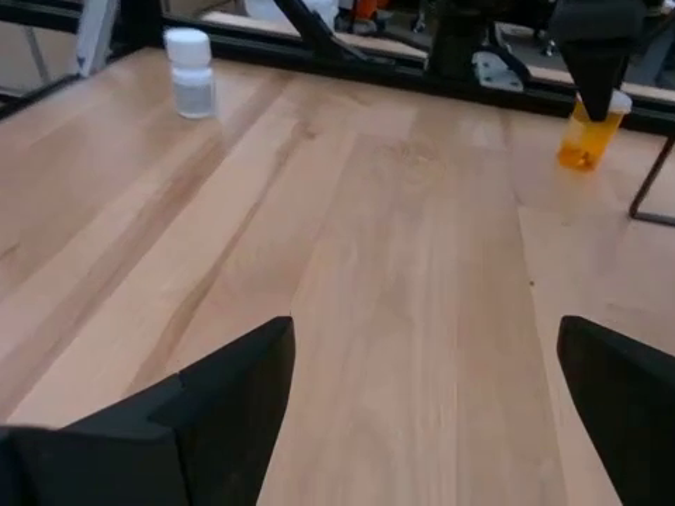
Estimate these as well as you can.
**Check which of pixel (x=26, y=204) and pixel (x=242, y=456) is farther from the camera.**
For pixel (x=26, y=204) versus pixel (x=242, y=456), the deeper object is pixel (x=26, y=204).

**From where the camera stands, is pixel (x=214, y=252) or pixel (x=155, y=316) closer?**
Of pixel (x=214, y=252) and pixel (x=155, y=316), the camera is closer to pixel (x=155, y=316).

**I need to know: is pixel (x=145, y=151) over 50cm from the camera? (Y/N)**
N

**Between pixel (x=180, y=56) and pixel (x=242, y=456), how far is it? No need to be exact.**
The distance separating pixel (x=242, y=456) and pixel (x=180, y=56) is roughly 38cm.

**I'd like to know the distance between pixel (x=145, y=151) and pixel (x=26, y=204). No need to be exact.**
From pixel (x=145, y=151) to pixel (x=26, y=204) it is 9cm.

